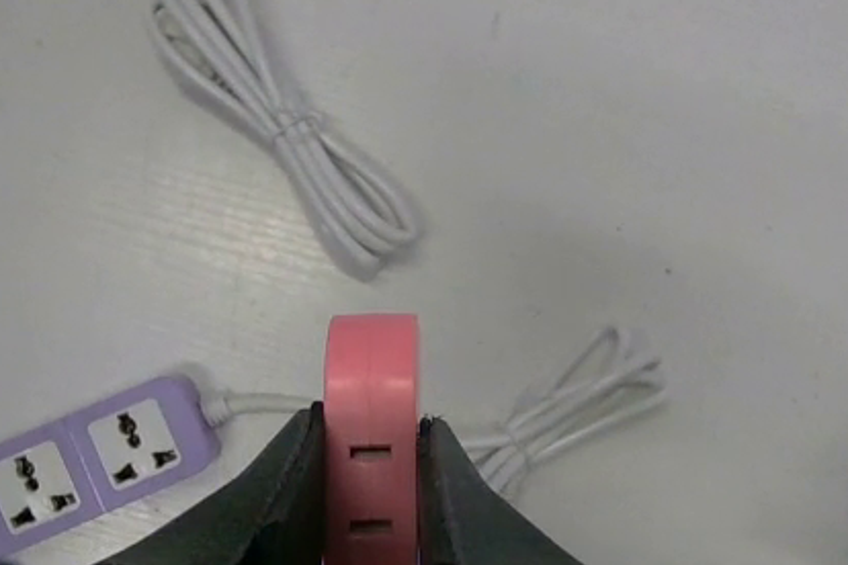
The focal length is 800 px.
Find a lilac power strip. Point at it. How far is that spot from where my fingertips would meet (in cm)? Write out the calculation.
Where the fingertips would meet: pixel (376, 432), depth ≈ 14.9 cm
Lilac power strip: pixel (146, 439), depth ≈ 37.2 cm
Ahead = object depth - fingertip depth = 37.2 - 14.9 = 22.3 cm
Right of the fingertips ≈ -11.6 cm
Down from the fingertips ≈ 3.0 cm
Total distance = √(ahead² + right² + down²) = √(22.3² + (-11.6)² + 3.0²) = 25.3 cm
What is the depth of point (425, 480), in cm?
11.6
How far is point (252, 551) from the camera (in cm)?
8.4
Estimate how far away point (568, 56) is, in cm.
43.3
